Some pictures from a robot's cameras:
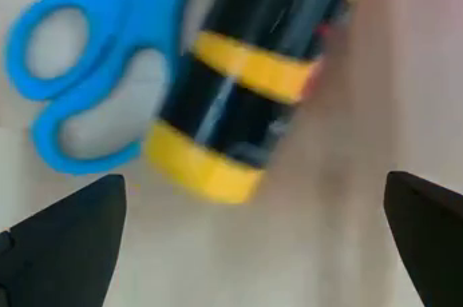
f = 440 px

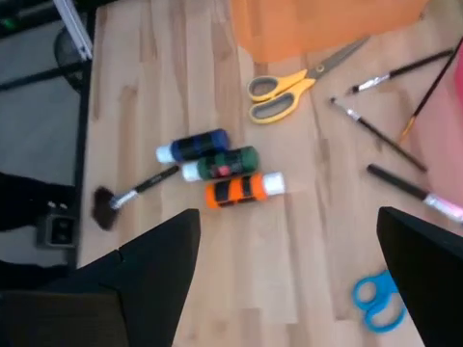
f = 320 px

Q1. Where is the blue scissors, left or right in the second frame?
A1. right

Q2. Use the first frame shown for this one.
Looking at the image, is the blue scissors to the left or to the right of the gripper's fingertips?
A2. left

